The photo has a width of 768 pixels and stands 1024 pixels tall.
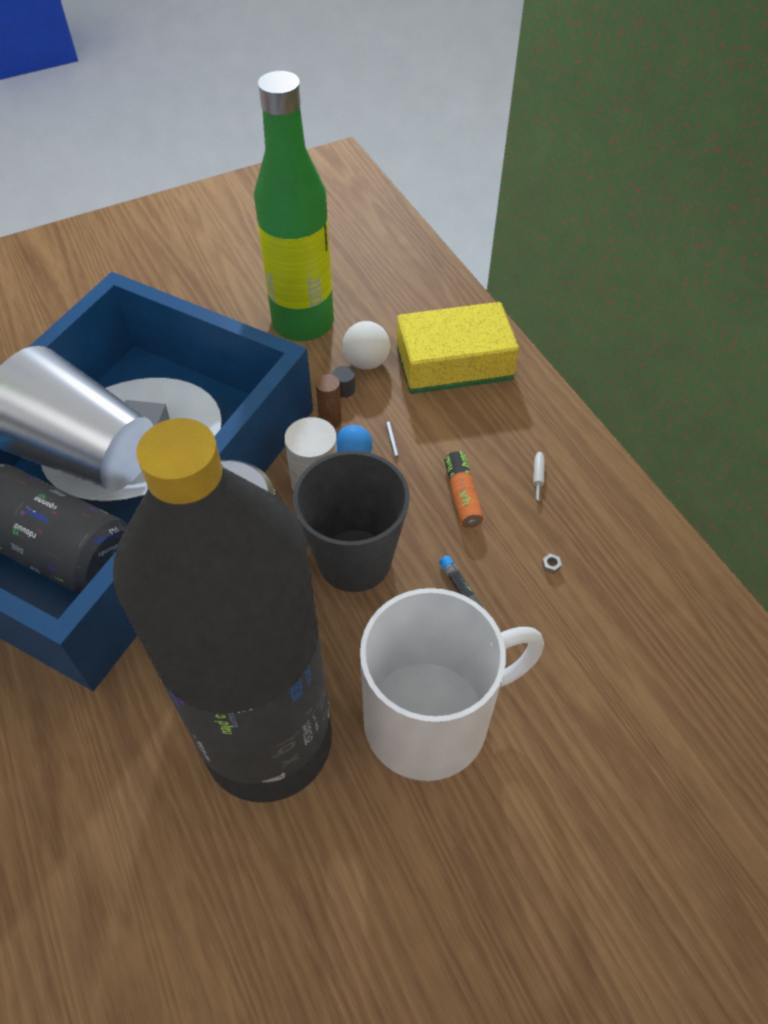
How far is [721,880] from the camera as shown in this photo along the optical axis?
0.523 m

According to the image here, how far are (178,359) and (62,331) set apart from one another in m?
0.107

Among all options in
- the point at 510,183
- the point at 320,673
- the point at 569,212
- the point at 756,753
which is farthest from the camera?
the point at 510,183

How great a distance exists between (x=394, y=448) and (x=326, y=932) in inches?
14.71

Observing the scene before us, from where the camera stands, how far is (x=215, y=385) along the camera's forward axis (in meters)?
0.758

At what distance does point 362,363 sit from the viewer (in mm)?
751

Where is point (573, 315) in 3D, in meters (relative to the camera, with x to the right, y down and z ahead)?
(0.255, -0.264, 1.133)

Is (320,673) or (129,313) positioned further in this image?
(129,313)

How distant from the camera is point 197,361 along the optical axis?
29.67 inches

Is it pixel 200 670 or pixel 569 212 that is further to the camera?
pixel 569 212

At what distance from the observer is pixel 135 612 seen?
364 mm

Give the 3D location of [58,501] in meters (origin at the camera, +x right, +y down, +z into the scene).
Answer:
(-0.236, -0.008, 0.612)

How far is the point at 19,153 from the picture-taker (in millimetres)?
2488

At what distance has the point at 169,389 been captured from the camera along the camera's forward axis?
733 millimetres

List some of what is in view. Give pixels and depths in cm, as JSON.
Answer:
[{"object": "nut", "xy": [554, 560], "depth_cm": 65.3}, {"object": "plug", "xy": [538, 474], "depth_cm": 69.4}]

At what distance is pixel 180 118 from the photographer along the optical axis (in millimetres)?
2596

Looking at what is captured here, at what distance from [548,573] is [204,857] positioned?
317 millimetres

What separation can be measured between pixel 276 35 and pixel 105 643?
2.889 meters
